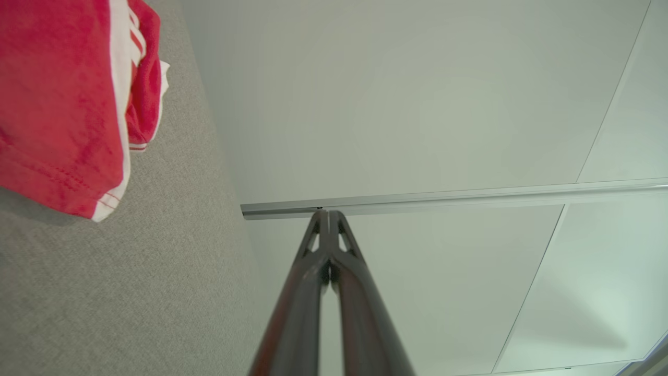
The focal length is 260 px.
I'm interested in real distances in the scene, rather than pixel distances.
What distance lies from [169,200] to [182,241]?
0.136ft

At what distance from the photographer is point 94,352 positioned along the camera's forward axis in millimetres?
142

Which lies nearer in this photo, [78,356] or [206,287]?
[78,356]

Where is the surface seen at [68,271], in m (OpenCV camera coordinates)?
(-0.146, 0.050, 0.133)

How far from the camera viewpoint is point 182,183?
0.24 m

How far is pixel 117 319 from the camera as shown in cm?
16.0

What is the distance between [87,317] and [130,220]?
6.4cm

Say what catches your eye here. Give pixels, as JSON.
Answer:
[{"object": "garment", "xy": [57, 104]}]

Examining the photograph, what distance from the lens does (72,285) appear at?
13.4 centimetres

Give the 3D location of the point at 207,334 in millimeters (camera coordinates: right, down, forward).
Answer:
(-131, 159, 260)

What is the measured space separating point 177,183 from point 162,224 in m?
0.04

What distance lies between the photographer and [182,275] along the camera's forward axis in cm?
23.0

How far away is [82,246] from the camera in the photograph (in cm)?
14.2

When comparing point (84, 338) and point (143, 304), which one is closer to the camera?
point (84, 338)

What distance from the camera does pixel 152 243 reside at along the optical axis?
0.646 ft

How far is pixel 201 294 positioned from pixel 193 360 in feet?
0.19

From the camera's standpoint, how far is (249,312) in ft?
1.24

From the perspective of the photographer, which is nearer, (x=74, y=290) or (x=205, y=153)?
(x=74, y=290)
